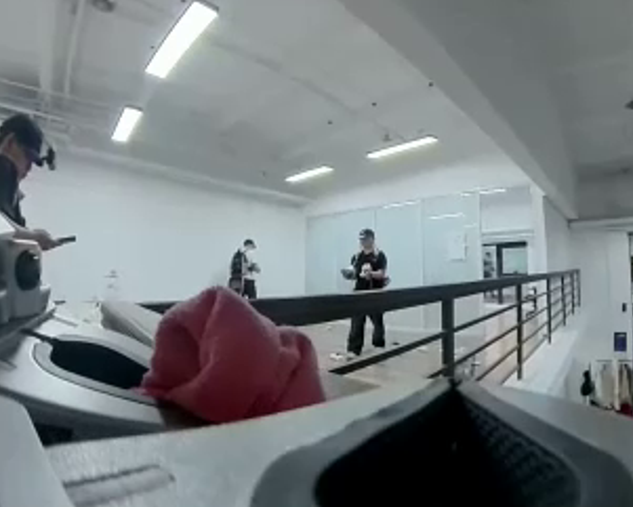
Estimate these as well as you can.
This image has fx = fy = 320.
For pixel x=585, y=70 and pixel x=205, y=251, which is farther from the camera?
Pixel x=205, y=251

is pixel x=329, y=308 nearer to camera compared to pixel x=234, y=171
Yes

Measure how far pixel x=329, y=308 and pixel x=619, y=261 are from each other. Use meters.
About 7.01 m

Distance of pixel x=619, y=261 from the lens, in meters?
About 4.50 m

Tell me the distance from the viewpoint to pixel x=232, y=221. Use meters.
About 6.75 m

how far apart pixel x=205, y=251 and pixel x=282, y=112
Use meters.
About 2.98 m

Please report the distance between the lens and pixel x=282, y=112. Use meters.
About 5.13 m

